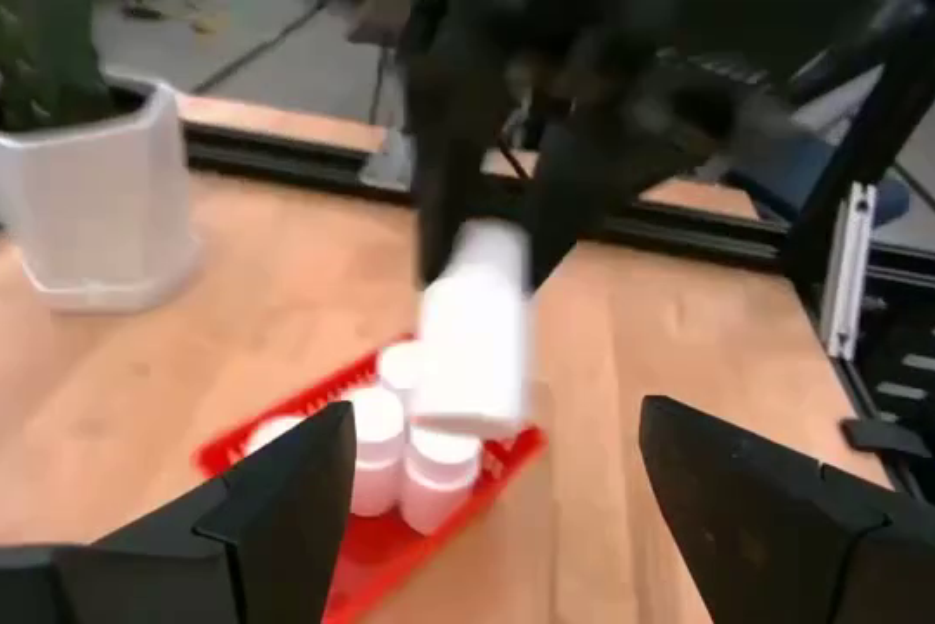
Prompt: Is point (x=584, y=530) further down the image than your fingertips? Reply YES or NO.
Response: YES

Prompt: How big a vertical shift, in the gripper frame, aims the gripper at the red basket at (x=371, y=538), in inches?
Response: 6.6 inches down

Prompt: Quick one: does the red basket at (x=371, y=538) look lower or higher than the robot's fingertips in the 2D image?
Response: lower

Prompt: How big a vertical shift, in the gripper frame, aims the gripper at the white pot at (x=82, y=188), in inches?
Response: 0.5 inches up

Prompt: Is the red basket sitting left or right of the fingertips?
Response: left

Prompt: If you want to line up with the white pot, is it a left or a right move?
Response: left

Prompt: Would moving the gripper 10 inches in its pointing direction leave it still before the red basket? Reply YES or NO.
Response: NO

